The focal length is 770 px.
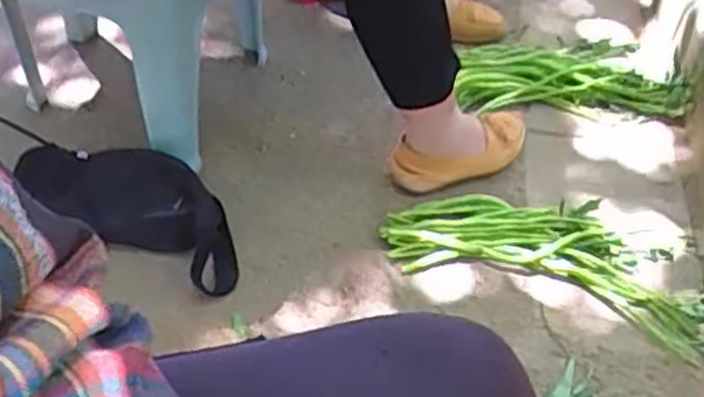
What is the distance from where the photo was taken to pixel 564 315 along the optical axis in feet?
3.38

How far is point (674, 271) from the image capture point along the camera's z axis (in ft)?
3.58

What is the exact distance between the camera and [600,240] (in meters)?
1.10

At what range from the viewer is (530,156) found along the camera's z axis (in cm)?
122.5

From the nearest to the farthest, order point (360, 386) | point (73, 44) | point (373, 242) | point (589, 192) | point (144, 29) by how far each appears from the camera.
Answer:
point (360, 386) < point (144, 29) < point (373, 242) < point (589, 192) < point (73, 44)

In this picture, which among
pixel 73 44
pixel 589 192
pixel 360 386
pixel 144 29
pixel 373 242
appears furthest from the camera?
pixel 73 44

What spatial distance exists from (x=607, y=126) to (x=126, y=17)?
79.5cm

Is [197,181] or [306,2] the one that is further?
[306,2]

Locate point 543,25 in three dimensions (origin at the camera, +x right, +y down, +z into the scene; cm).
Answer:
(36.6, -33.4, 152.1)

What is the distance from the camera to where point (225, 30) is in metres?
1.35

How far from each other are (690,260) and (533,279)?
22.9cm

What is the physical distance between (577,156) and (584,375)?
16.41 inches

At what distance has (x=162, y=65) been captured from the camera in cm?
99.5

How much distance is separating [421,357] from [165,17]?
0.69 m

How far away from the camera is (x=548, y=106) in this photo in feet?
4.30

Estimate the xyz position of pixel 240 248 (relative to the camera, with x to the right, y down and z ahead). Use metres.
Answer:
(-0.154, 0.069, 1.054)

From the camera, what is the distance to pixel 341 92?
1.28 metres

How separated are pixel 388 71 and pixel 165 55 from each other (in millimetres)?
381

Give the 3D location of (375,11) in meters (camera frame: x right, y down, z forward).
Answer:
(0.033, -0.263, 1.095)

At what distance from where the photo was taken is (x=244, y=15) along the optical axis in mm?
1319

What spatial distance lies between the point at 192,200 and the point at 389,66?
0.39m

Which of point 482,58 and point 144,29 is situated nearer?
point 144,29
